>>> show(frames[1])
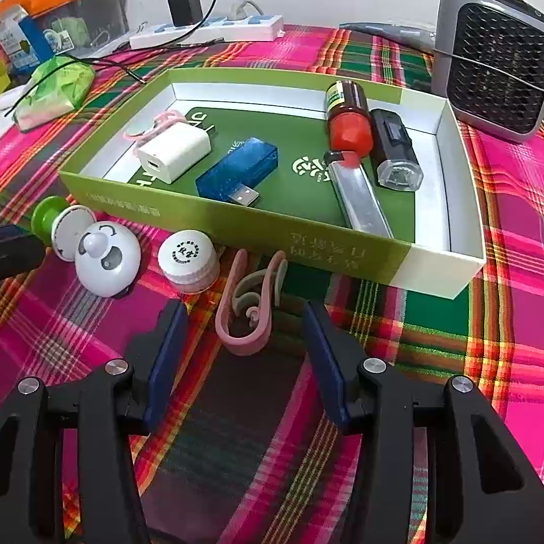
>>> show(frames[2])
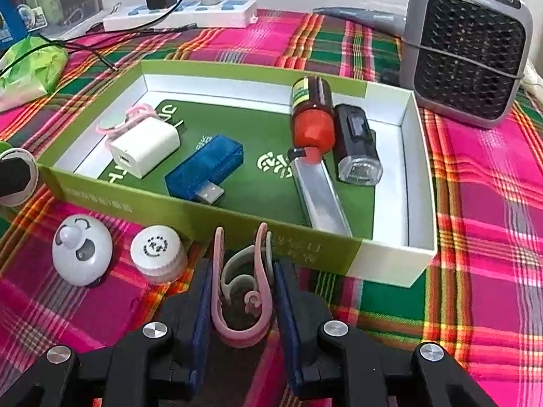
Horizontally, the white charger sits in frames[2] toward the left.
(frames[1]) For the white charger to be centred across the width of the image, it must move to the right.
